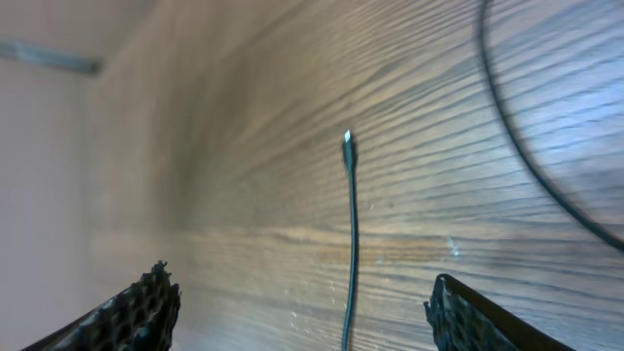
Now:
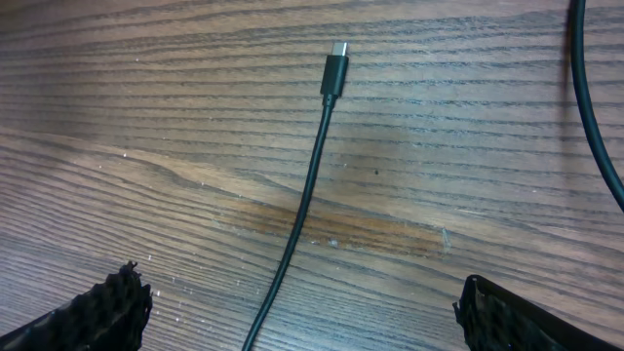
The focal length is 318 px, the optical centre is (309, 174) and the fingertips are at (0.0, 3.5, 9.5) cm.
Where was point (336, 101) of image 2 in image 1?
[355, 168]
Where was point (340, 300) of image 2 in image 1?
[395, 304]
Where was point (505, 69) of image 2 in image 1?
[453, 108]
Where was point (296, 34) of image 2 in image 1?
[326, 134]
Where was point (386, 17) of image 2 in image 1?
[368, 105]
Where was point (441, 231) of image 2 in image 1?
[447, 238]
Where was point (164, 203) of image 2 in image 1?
[285, 257]
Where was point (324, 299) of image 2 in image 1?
[385, 305]
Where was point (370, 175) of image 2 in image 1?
[389, 208]
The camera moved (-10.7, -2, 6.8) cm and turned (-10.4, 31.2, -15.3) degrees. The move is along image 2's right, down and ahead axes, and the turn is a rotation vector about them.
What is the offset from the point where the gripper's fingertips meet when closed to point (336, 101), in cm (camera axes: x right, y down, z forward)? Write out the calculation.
In image 1: (355, 168)
Lens distortion: small
With the camera's turn undone = (355, 168) rotated by (10.4, -31.2, 15.3) degrees = (184, 95)
Disparity in x = 184 - 336 = -152 px
Pixels from centre = 184 - 309 = -125 px
Depth = (focal length * move right - pixels from centre * move ahead) / disparity = (318 * (-10.7) - (-125) * 6.8) / (-152) = (-3402.6 - (-850)) / (-152) = -2552.6 / (-152) = 16.8 cm
Right of the camera = (x - centre x) * depth / focal length = (336 - 309) * 16.8 / 318 = 1.4 cm
Down from the camera = (y - centre y) * depth / focal length = (101 - 174) * 16.8 / 318 = -3.9 cm
From the fingertips = (right, down, depth) - fingertips = (1.4, -3.9, 16.8) - (0.0, 3.5, 9.5) = (1.4, -7.4, 7.3) cm
Would closing now pinch that exact spot? no
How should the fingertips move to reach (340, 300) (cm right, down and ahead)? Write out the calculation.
In image 1: (395, 304)
Lens distortion: small
With the camera's turn undone = (395, 304) rotated by (10.4, -31.2, 15.3) degrees = (190, 237)
Disparity in x = 190 - 340 = -150 px
Pixels from centre = 190 - 309 = -119 px
Depth = (focal length * move right - pixels from centre * move ahead) / disparity = (318 * (-10.7) - (-119) * 6.8) / (-150) = (-3402.6 - (-809.2)) / (-150) = -2593.4 / (-150) = 17.3 cm
Right of the camera = (x - centre x) * depth / focal length = (340 - 309) * 17.3 / 318 = 1.7 cm
Down from the camera = (y - centre y) * depth / focal length = (300 - 174) * 17.3 / 318 = 6.9 cm
From the fingertips = (right, down, depth) - fingertips = (1.7, 6.9, 17.3) - (0.0, 3.5, 9.5) = (1.7, 3.4, 7.8) cm
Would closing now pinch that exact spot? no
